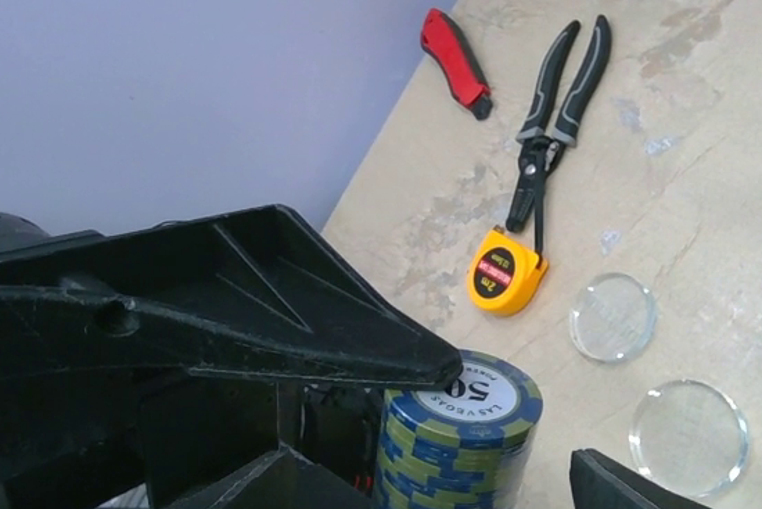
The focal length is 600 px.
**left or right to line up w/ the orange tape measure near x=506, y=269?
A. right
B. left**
A

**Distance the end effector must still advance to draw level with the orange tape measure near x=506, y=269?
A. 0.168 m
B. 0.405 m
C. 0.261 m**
C

